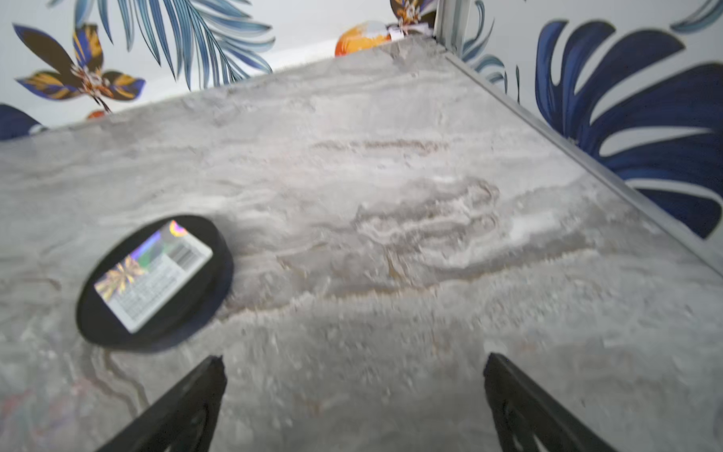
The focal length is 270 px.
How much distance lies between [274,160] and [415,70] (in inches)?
8.42

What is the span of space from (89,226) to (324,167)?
0.202m

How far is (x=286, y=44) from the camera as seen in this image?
393 millimetres

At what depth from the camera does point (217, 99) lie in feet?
1.105

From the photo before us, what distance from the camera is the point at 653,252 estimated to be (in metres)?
0.166

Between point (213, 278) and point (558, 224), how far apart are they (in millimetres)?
222

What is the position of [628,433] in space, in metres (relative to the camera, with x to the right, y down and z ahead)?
(0.111, 0.080, 0.116)

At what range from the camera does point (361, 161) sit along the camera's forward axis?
0.238 meters

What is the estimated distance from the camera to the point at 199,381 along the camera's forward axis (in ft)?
0.268

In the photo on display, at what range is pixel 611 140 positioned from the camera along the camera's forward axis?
246 mm

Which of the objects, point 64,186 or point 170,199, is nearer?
point 170,199

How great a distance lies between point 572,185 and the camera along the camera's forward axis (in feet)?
0.657

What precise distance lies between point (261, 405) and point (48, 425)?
111 millimetres

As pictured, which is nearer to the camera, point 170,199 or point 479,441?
point 479,441

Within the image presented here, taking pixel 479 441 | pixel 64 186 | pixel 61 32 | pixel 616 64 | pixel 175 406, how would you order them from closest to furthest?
pixel 175 406 → pixel 479 441 → pixel 616 64 → pixel 64 186 → pixel 61 32

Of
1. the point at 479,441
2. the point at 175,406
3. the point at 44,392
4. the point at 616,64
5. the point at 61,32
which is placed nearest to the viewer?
the point at 175,406

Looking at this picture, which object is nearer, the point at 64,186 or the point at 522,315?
the point at 522,315

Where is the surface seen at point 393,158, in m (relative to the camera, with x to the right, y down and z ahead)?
(0.027, -0.056, 0.237)

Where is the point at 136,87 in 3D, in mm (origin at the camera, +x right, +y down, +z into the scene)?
(-320, -183, 369)

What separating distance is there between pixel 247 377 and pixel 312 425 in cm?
4.1

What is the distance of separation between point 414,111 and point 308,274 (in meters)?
0.197

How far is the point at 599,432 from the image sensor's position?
0.116 meters

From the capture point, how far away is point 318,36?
400 millimetres
